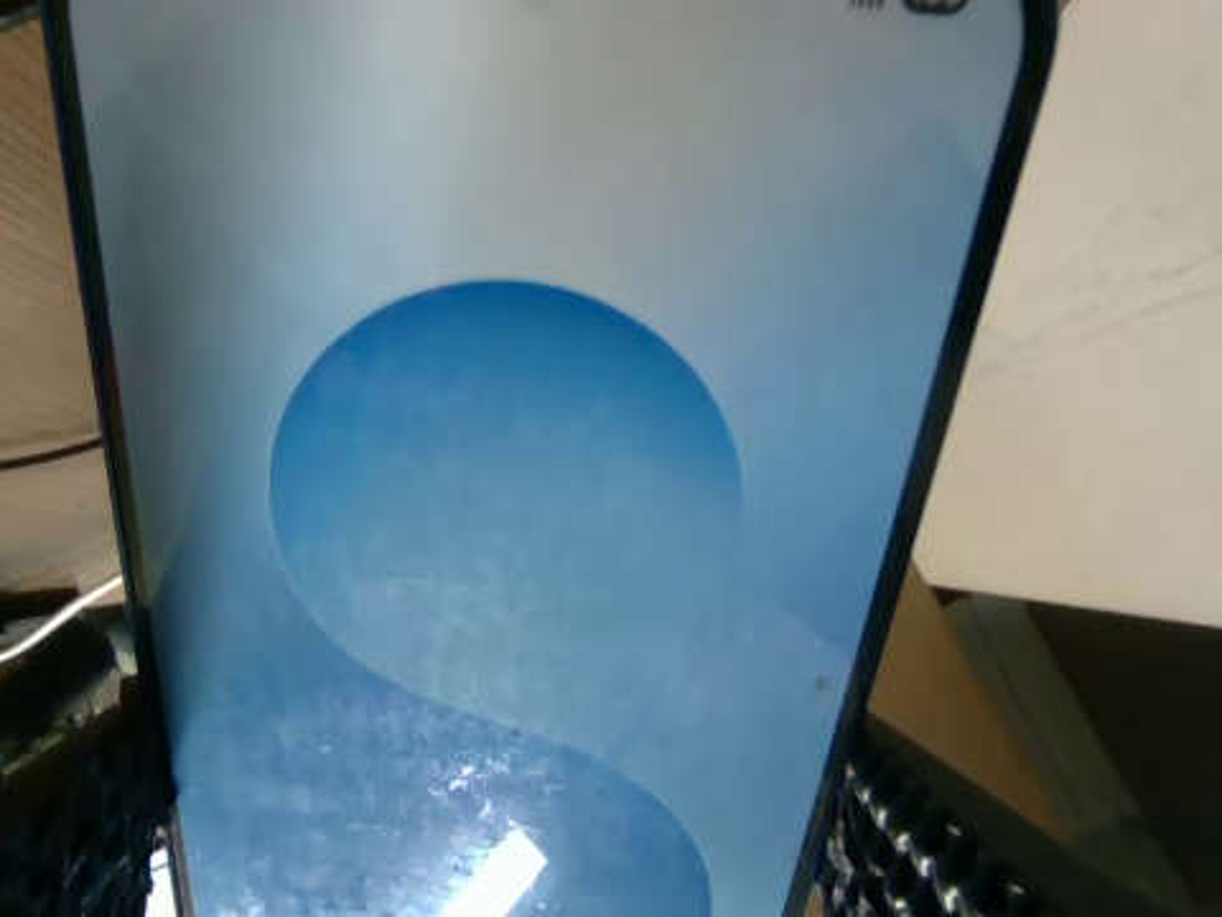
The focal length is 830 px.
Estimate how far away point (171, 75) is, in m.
0.064
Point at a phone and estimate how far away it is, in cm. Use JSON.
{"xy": [535, 258], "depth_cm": 6.8}
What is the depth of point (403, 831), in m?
0.091
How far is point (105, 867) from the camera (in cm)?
8.2
